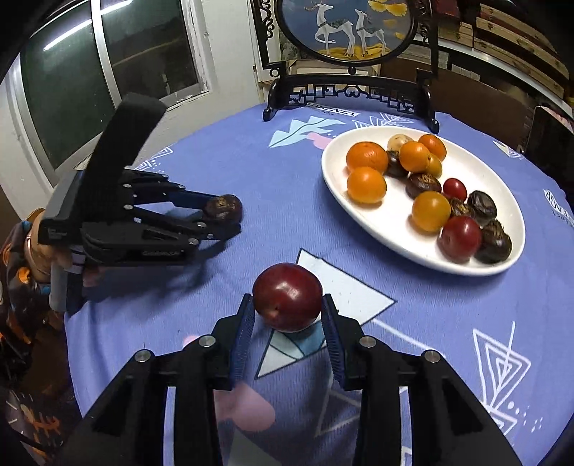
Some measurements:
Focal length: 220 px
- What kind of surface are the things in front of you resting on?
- They are on a table covered with a patterned cloth.
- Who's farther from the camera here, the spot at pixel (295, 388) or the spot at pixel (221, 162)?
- The spot at pixel (221, 162)
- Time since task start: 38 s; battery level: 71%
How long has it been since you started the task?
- 38 seconds
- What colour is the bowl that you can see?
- The bowl is white.
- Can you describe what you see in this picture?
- I see my black gripper fingers around a round dark red object, with a bowl of orange, red and dark brown fruit-like items, another black gripper on the left, and a carved black stand behind them.
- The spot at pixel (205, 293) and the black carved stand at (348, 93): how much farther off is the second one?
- Roughly 237 millimetres
